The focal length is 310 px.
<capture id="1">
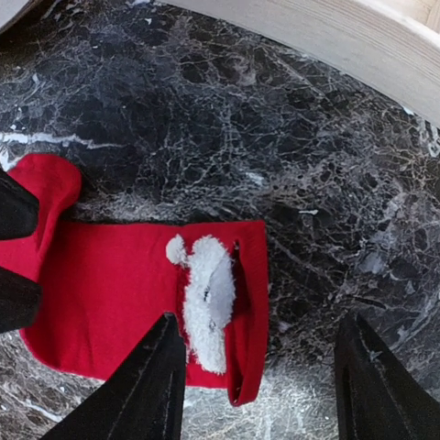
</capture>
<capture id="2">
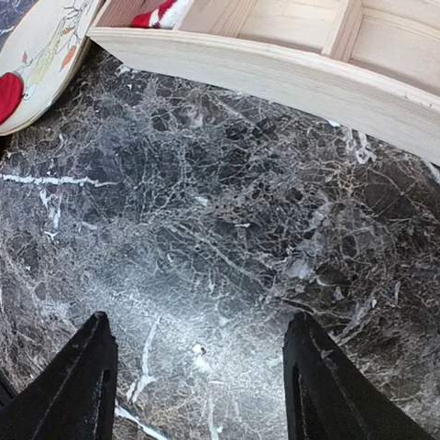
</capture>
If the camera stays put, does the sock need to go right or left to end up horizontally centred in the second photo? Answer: right
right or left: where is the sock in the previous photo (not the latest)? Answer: left
